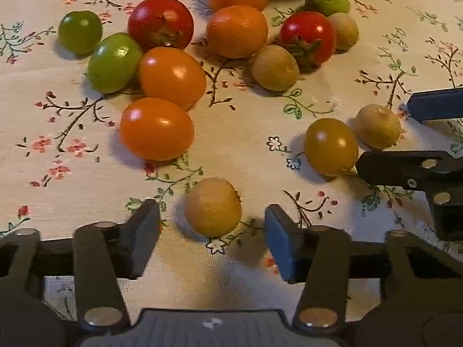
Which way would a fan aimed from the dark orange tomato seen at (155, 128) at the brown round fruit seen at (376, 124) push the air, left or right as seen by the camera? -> Right
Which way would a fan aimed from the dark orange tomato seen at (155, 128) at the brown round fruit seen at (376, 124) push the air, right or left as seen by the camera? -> Right
